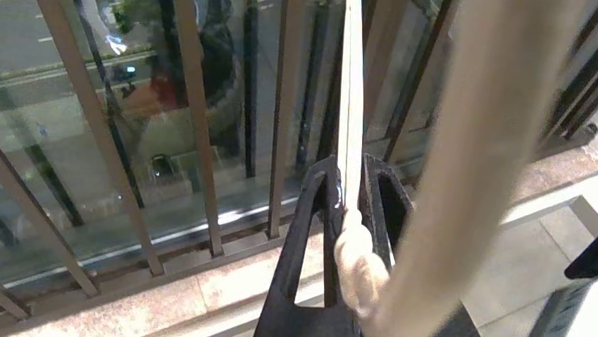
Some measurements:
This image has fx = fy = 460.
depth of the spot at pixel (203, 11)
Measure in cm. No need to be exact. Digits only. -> 58
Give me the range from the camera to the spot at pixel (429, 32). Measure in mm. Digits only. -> 767
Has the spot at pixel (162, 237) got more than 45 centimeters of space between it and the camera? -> yes
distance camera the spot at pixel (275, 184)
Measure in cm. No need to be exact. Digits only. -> 92
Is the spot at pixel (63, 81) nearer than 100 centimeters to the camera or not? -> yes
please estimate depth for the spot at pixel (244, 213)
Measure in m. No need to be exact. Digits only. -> 1.04
